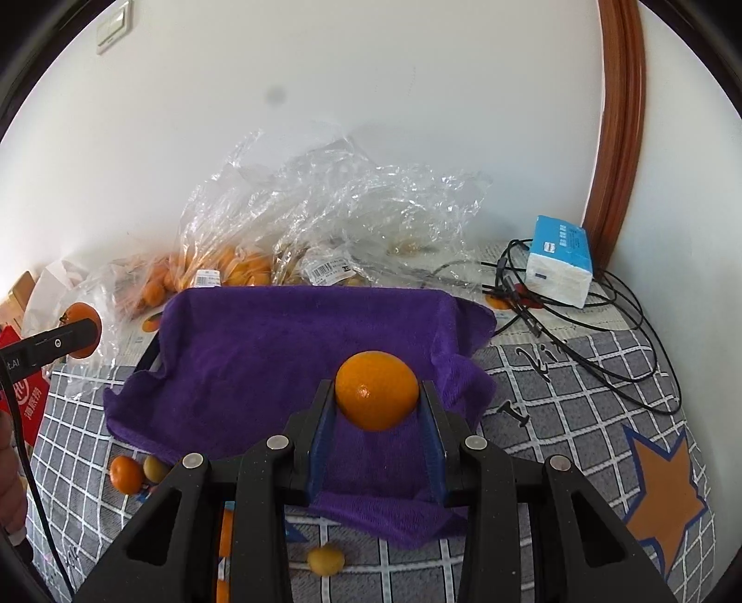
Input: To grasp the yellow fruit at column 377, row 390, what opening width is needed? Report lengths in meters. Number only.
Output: 0.032
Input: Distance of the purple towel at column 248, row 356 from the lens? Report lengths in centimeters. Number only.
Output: 27.5
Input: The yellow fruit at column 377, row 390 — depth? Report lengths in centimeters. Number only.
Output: 10.1
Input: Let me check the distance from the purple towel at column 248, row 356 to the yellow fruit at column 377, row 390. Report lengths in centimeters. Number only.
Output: 21.9
